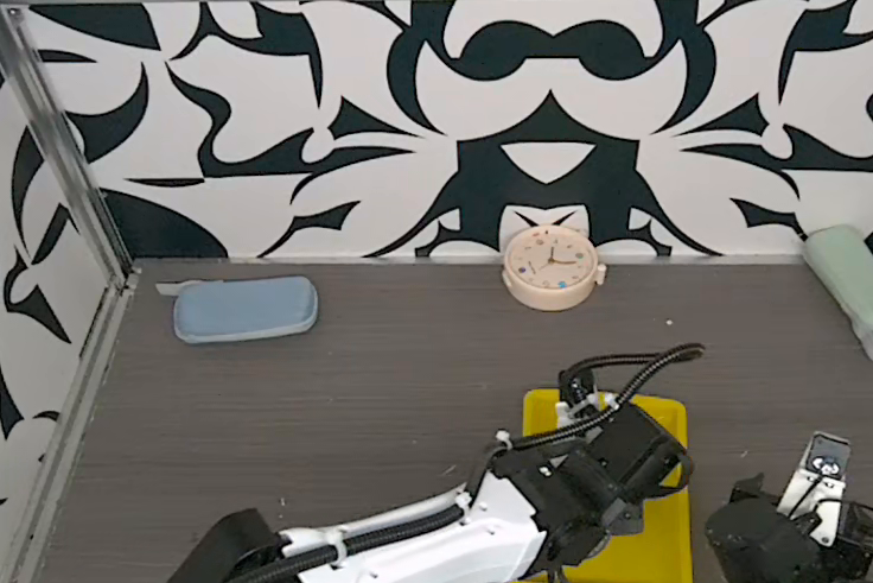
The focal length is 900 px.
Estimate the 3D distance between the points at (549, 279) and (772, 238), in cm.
32.9
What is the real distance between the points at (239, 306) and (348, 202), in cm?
20.2
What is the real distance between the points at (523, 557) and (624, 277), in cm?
68.9
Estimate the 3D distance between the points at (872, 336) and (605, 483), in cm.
60.4
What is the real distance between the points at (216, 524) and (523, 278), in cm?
73.8
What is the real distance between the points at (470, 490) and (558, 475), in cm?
7.9
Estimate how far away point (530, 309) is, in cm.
117.9
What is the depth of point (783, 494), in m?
0.777
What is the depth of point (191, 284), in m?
1.181
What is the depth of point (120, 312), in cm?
123.2
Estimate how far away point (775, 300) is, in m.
1.201
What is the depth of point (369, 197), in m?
1.202
